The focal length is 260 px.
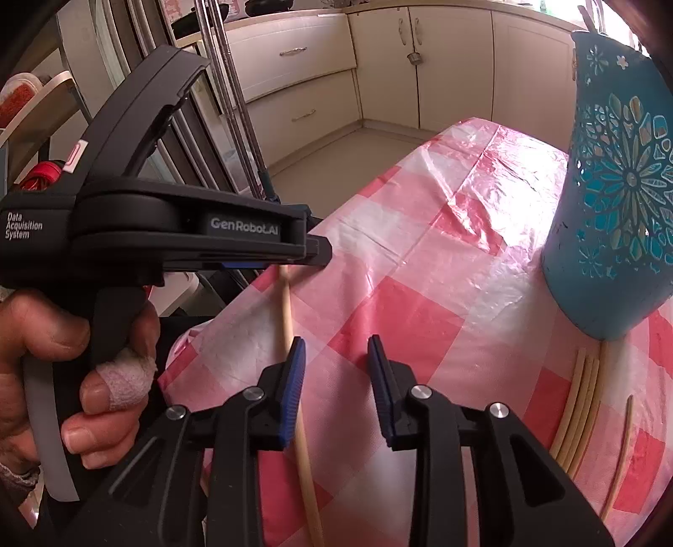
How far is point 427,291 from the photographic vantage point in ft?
0.477

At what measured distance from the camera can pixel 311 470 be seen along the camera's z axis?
0.311 feet

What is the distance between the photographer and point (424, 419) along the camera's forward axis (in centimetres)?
6.8

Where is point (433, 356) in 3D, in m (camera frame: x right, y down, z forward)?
(0.050, 0.038, 0.122)

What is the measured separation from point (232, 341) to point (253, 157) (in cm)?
47.3

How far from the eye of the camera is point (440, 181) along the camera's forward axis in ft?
0.676

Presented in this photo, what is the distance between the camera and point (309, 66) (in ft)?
2.765

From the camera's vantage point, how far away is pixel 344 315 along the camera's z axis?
14.3 cm

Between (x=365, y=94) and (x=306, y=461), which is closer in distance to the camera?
(x=306, y=461)

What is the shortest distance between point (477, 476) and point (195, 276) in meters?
0.367

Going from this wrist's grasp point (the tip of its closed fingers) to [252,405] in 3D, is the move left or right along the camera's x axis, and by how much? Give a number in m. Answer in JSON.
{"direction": "left", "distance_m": 0.028}

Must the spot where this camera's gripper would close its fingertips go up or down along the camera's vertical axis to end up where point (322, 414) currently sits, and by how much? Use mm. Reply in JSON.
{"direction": "down", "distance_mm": 27}

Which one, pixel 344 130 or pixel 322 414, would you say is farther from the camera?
pixel 344 130

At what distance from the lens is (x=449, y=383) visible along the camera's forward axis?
4.38 inches

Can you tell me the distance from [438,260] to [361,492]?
139 millimetres

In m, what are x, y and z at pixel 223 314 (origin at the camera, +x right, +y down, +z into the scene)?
(-0.073, 0.021, 0.155)

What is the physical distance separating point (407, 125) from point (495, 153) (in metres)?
1.133

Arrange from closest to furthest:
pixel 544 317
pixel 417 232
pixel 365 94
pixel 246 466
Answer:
pixel 246 466, pixel 544 317, pixel 417 232, pixel 365 94

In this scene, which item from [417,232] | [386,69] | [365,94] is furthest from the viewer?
[365,94]

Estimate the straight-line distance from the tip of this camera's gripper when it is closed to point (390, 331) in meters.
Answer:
0.030

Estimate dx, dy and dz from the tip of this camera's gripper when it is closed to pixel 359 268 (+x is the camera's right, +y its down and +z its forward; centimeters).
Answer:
(1.4, -4.5, 3.3)

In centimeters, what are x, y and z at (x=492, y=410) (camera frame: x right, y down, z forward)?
(5.0, 4.1, 6.4)

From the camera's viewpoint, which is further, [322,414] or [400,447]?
[322,414]

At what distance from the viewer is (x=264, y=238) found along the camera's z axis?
8.5 centimetres

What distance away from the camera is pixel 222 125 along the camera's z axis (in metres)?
0.778

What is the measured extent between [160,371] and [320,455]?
11.8 centimetres

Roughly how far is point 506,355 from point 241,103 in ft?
1.771
